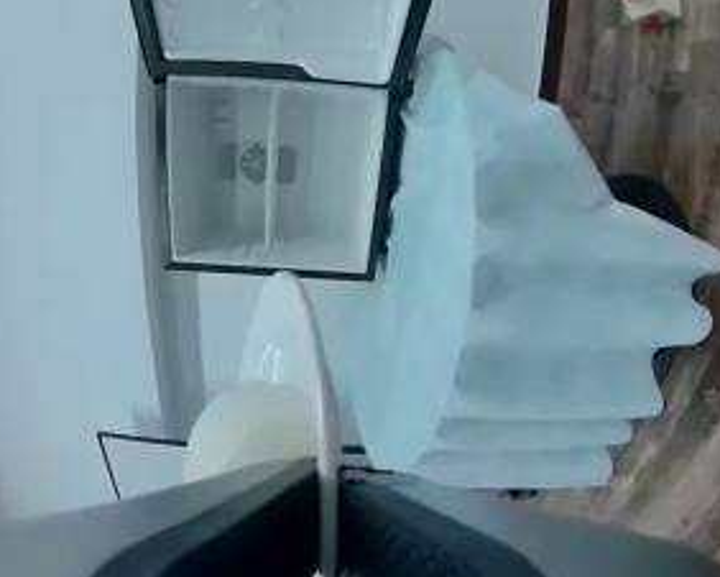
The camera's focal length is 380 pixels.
(1) Please identify which of the spot at pixel (x=670, y=450) and the spot at pixel (x=583, y=499) is nearest the camera.
Solution: The spot at pixel (x=670, y=450).
(2) How far away does the spot at pixel (x=654, y=139) sit from the point where this was shot (millimetres)?
Solution: Approx. 859 millimeters.
(3) Give the range difference of the spot at pixel (x=220, y=241) relative to the spot at pixel (x=455, y=264). Use millimetres.
Solution: Approx. 359 millimeters.
